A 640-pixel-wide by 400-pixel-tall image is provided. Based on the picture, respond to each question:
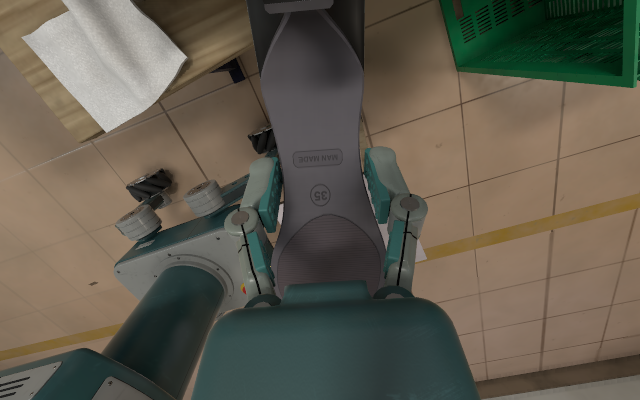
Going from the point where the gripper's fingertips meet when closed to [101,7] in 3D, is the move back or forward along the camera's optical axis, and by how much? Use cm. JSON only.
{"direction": "forward", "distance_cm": 13.3}

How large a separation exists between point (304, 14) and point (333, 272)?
11.0cm

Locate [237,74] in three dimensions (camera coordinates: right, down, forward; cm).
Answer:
(-27.1, -41.2, 84.7)

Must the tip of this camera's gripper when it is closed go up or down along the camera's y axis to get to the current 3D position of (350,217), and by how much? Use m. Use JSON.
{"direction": "down", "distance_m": 0.019}

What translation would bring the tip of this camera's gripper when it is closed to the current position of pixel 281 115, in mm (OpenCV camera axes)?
(-19, -27, -5)

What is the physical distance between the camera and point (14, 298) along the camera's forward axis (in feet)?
4.56

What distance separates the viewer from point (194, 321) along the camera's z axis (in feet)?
1.77

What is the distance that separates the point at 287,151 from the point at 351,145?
29mm

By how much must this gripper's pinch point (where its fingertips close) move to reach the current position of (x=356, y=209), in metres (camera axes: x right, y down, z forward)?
(0.016, 0.015, 0.001)

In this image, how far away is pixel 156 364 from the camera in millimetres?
444

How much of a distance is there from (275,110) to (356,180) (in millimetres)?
48

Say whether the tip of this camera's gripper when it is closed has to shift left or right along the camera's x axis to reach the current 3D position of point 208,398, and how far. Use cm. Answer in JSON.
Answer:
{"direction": "left", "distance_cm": 2.2}

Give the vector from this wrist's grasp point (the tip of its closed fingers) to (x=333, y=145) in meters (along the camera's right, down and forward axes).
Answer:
(0.005, -0.014, -0.002)

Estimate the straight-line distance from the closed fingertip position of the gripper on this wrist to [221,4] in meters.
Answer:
0.25

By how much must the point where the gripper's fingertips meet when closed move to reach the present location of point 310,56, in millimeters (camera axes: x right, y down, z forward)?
(-5, -46, -18)

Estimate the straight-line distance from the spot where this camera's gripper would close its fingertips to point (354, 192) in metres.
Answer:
0.02

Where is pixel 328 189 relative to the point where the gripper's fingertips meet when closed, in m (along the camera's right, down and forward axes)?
(0.003, 0.006, 0.001)

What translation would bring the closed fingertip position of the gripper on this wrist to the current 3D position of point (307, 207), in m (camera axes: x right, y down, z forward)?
(-0.007, 0.014, 0.002)

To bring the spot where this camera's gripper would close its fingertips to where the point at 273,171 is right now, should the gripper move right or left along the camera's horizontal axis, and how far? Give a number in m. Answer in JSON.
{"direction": "left", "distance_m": 0.022}

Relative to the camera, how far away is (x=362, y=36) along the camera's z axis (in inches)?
4.01
